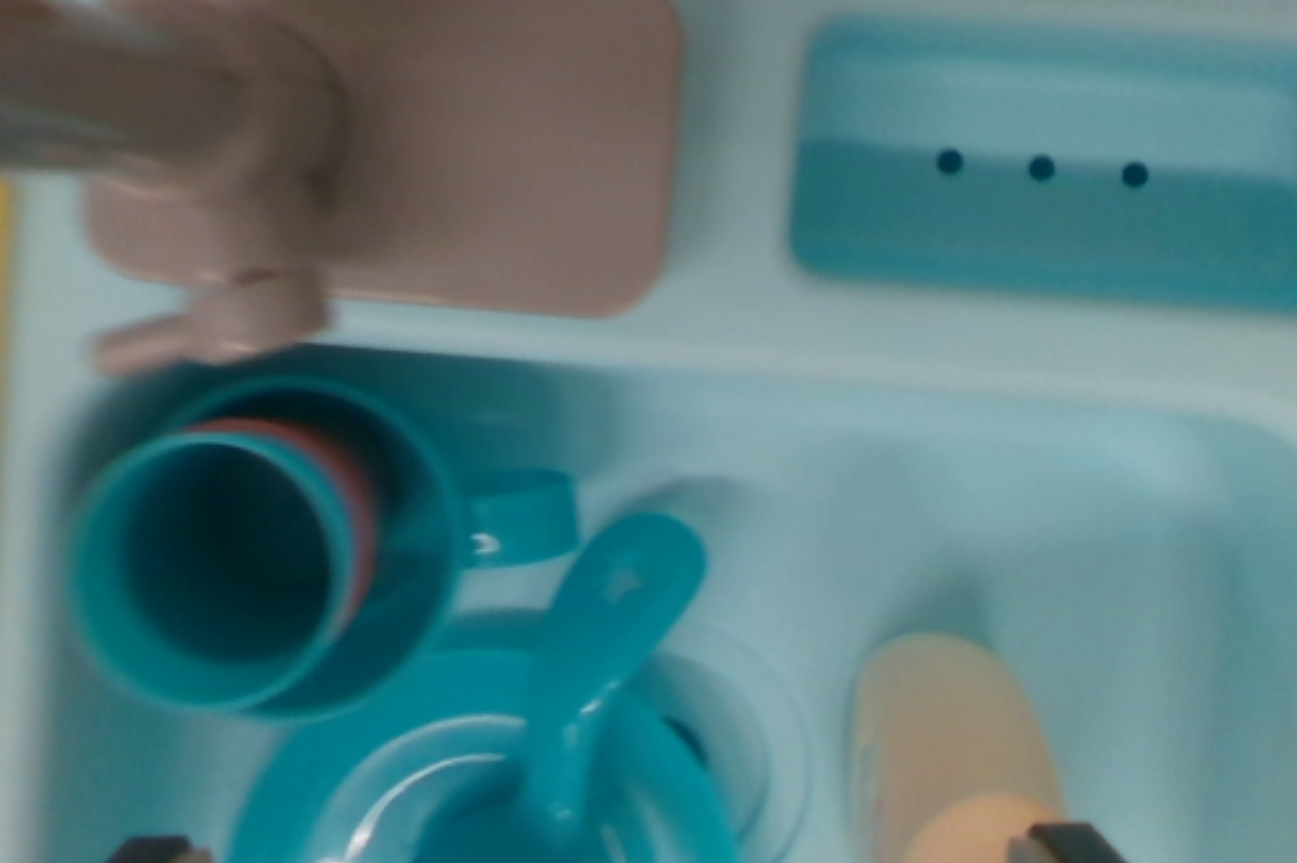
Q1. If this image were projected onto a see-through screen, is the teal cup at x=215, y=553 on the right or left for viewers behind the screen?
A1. right

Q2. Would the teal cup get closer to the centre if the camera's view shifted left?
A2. yes

